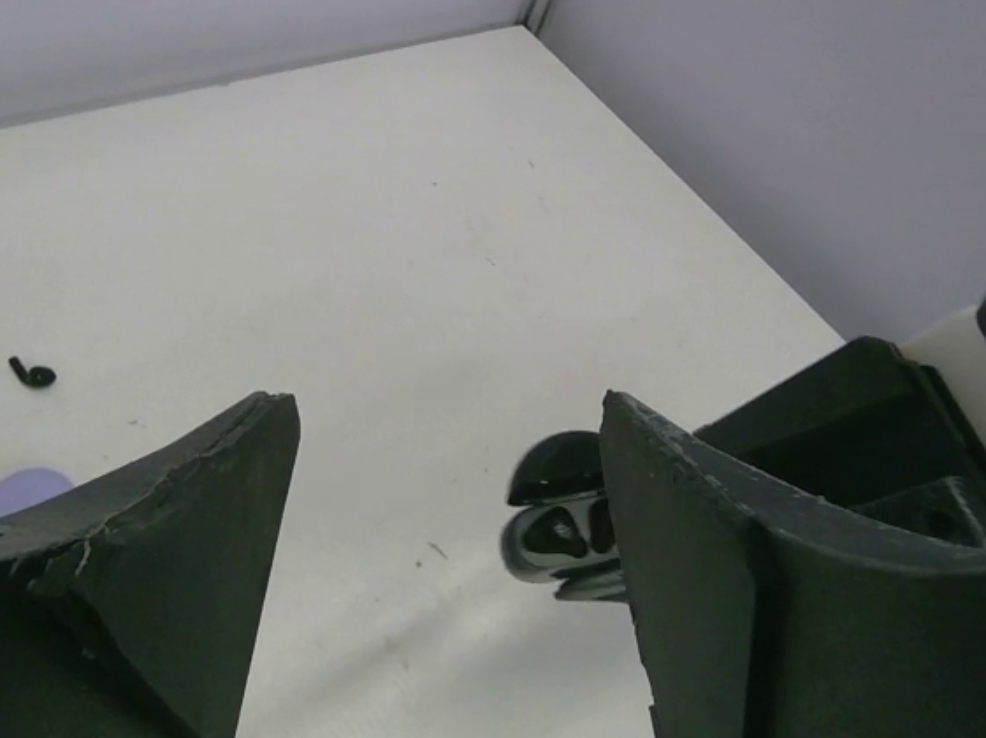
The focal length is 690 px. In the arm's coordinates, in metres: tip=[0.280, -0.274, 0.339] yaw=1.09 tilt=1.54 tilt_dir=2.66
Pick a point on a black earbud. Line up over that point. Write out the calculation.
Black earbud: pixel (39, 376)
Spot straight below the gripper: (284, 680)
Offset right in the image: about -0.184 m
Offset up in the image: about 0.162 m
Image right, in the arm's axes = (cos(yaw), sin(yaw)) = (cos(1.09), sin(1.09)) = (0.462, 0.887)
Image up, in the arm's axes = (-sin(yaw), cos(yaw)) = (-0.887, 0.462)
Move = offset right * image right + offset up * image up = -0.184 * (0.462, 0.887) + 0.162 * (-0.887, 0.462) = (-0.229, -0.088) m
New position = tip + move = (0.280, -0.274) + (-0.229, -0.088) = (0.051, -0.362) m
Length of the move = sqrt((-0.229)^2 + (-0.088)^2) = 0.245 m
Already lined up (within 0.02 m)? 0.245 >= 0.02, so no
